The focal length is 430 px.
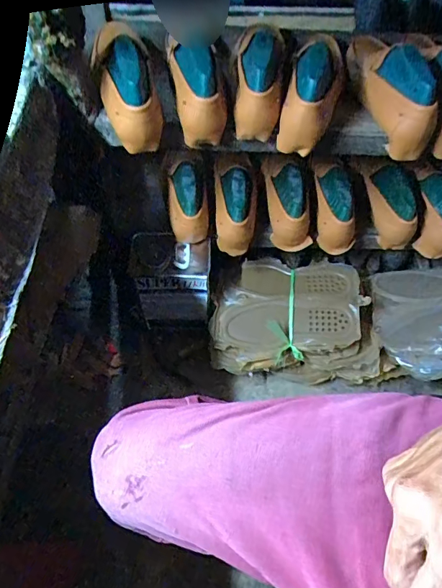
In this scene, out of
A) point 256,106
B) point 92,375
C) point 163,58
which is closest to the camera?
point 256,106

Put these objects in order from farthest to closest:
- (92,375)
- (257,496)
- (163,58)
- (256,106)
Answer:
(92,375) → (163,58) → (256,106) → (257,496)

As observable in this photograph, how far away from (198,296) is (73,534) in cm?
50.3

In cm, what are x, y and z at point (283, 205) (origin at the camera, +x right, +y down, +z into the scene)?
(12.1, -17.1, 82.8)

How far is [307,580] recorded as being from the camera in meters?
0.345

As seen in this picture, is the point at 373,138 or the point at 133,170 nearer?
the point at 373,138

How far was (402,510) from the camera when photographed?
9.25 inches

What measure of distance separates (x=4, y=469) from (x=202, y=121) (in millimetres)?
710

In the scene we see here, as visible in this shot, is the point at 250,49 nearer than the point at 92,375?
Yes

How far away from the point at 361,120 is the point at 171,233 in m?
0.400

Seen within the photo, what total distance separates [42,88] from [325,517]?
0.608 metres

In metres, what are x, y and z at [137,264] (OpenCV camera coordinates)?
(-0.160, -0.056, 0.817)

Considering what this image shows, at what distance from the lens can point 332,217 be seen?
808 millimetres

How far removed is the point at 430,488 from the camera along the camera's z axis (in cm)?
23.1

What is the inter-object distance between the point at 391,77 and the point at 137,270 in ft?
1.739

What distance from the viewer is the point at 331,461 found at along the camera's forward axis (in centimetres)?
37.7

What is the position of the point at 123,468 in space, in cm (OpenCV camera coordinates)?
(-9.3, 16.7, 40.8)

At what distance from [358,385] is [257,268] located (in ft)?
1.104

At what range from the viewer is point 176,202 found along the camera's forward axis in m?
0.833

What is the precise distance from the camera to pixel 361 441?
1.252ft

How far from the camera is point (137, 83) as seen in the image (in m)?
0.572

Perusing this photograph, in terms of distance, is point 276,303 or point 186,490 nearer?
point 186,490

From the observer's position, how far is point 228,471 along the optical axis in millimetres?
385
